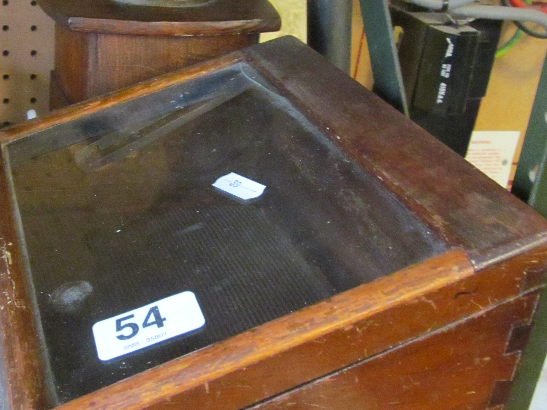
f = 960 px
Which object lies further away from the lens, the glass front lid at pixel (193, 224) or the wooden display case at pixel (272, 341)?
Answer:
The glass front lid, it's more distant.
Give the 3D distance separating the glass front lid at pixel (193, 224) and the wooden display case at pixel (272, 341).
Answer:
I'd say 4.1 in.
